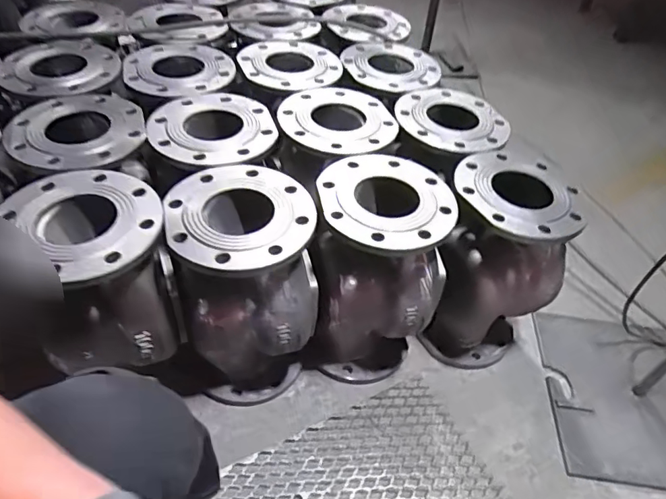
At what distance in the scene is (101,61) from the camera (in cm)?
97.1

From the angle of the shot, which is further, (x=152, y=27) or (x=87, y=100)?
(x=152, y=27)

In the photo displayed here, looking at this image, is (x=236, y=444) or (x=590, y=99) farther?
(x=590, y=99)

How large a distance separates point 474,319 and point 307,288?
35.6 centimetres

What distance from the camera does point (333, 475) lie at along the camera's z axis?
2.734 ft

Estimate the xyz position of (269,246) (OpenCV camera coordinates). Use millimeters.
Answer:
(-84, -4, 676)

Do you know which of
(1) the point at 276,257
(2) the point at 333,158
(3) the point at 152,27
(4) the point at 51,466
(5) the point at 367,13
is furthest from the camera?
(5) the point at 367,13

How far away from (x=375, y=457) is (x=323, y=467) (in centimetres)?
8.9

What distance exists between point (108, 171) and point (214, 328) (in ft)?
0.901

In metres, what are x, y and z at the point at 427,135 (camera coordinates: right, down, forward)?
(0.166, -0.200, 0.906)

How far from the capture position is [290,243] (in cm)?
68.8

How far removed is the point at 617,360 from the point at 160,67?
104.5 cm

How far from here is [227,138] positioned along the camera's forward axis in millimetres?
802

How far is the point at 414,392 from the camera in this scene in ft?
3.128

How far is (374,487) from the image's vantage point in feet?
2.717

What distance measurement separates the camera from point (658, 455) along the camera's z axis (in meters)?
0.913

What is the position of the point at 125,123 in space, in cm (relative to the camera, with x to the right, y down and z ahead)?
(-34.6, -21.0, 85.4)

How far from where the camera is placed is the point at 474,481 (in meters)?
0.857

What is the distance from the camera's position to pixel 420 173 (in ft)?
2.681

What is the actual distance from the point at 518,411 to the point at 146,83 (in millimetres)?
887

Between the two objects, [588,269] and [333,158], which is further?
[588,269]

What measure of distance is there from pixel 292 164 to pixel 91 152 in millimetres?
346

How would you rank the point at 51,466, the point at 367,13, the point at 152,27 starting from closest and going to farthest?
1. the point at 51,466
2. the point at 152,27
3. the point at 367,13
